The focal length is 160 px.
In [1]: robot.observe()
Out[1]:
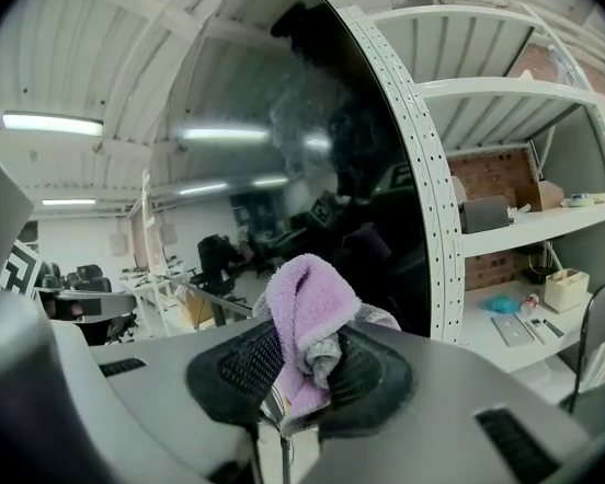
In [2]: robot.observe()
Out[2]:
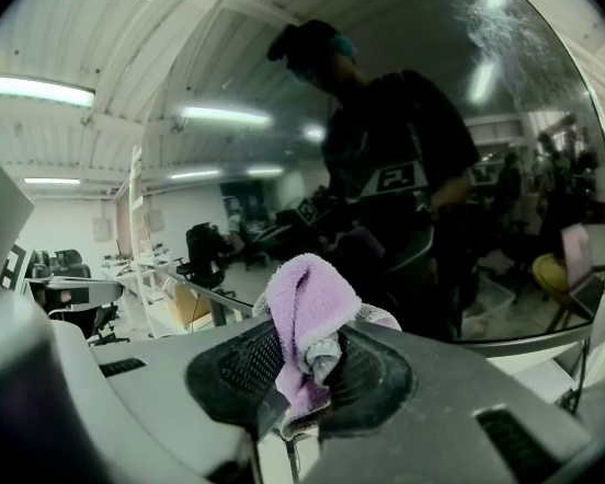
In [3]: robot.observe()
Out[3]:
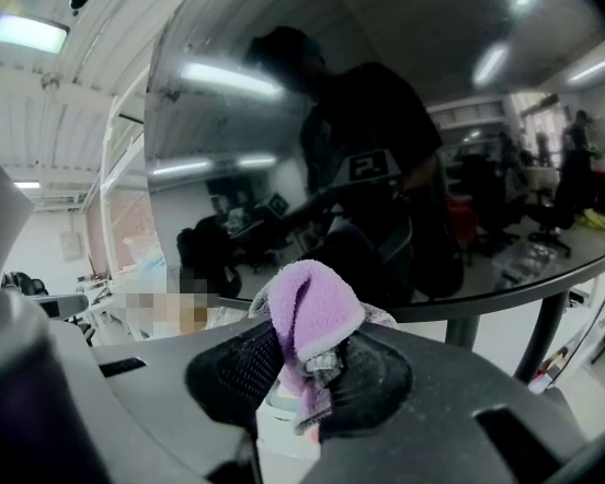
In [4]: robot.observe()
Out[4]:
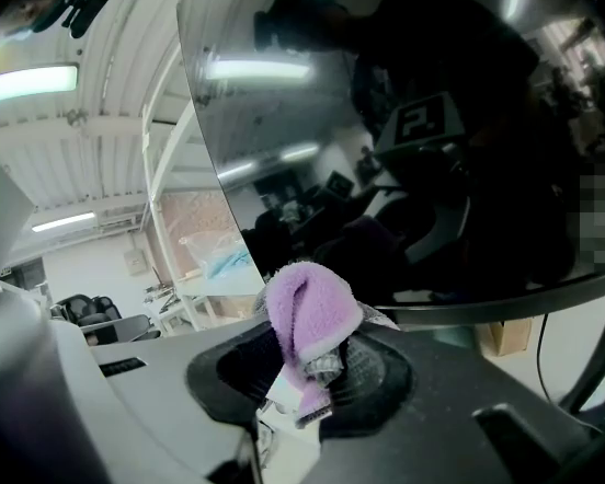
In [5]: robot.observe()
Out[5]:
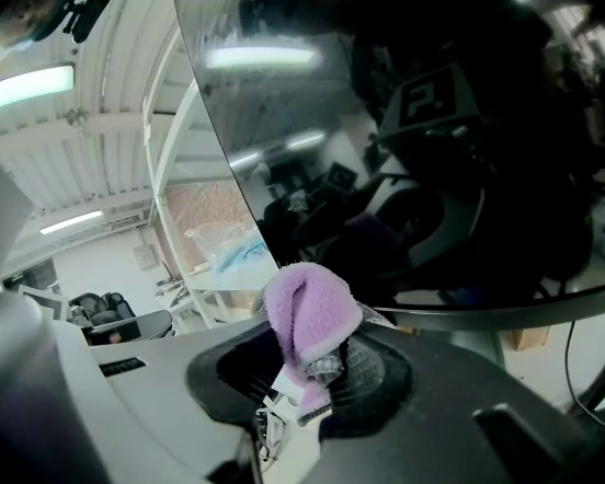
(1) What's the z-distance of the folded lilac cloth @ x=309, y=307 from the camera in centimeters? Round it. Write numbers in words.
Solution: Eight centimetres
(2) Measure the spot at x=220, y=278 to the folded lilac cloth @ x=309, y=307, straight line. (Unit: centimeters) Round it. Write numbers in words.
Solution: Thirty-four centimetres
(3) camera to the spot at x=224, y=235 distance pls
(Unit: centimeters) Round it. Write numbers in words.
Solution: Thirty-six centimetres
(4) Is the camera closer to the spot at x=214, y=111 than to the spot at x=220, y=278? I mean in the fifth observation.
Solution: Yes
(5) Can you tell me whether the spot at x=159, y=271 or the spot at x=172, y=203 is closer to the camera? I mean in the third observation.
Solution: The spot at x=172, y=203
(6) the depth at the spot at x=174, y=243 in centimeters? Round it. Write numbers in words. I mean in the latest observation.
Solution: Sixty centimetres
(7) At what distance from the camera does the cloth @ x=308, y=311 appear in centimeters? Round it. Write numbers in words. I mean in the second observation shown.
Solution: Nine centimetres
